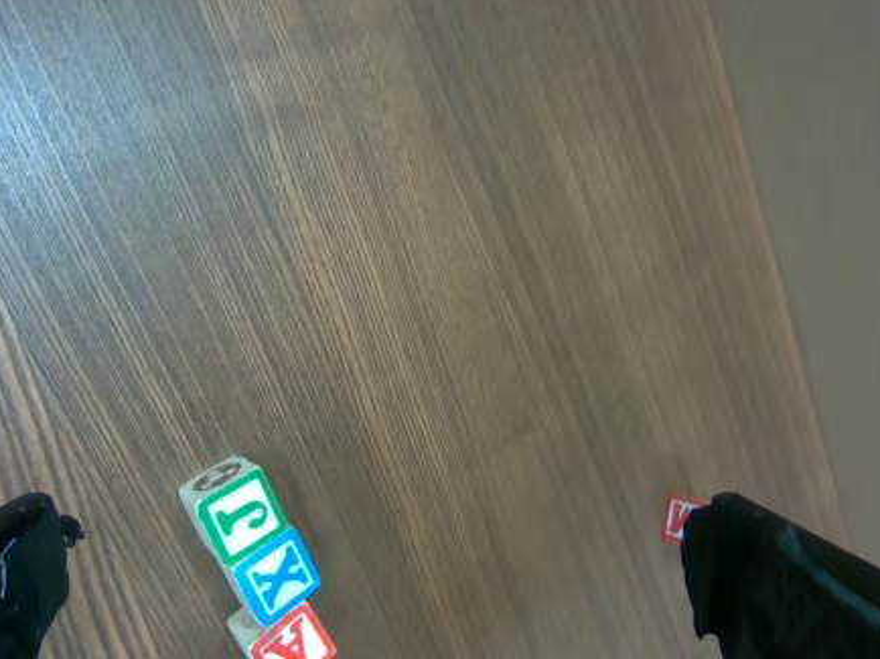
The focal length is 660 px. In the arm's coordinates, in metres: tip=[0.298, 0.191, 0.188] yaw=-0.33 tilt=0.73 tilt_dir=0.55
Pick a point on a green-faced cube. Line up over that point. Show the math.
Green-faced cube: at (230, 499)
Going straight down, the gripper lands at: (138, 409)
Offset right in the picture ≈ 0.030 m
Offset up in the picture ≈ -0.033 m
Picture right, in the arm's axes = (cos(yaw), sin(yaw)) = (cos(-0.33), sin(-0.33)) = (0.946, -0.324)
Picture up, in the arm's axes = (-sin(yaw), cos(yaw)) = (0.324, 0.946)
Move = offset right × picture right + offset up × picture up = 0.030 × (0.946, -0.324) + (-0.033) × (0.324, 0.946) = (0.018, -0.041) m
New position = tip + move = (0.298, 0.191) + (0.018, -0.041) = (0.316, 0.150) m
Distance to move = √(0.018² + (-0.041)²) = 0.045 m
Lined up before the move (within 0.02 m)? 0.045 ≥ 0.02, so no
